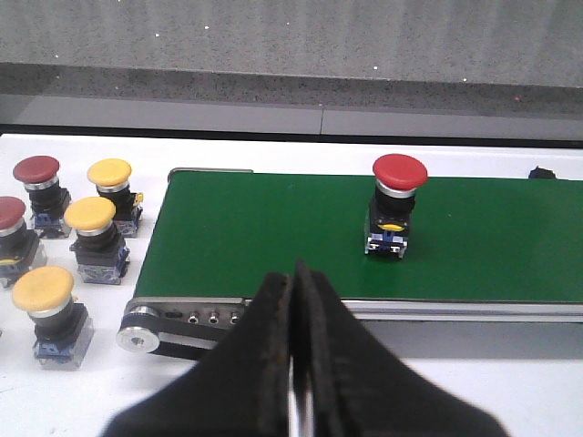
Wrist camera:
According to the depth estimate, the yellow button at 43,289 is 0.308 m from the camera.
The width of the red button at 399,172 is 0.038 m.
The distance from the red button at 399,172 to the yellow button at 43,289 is 0.261 m.
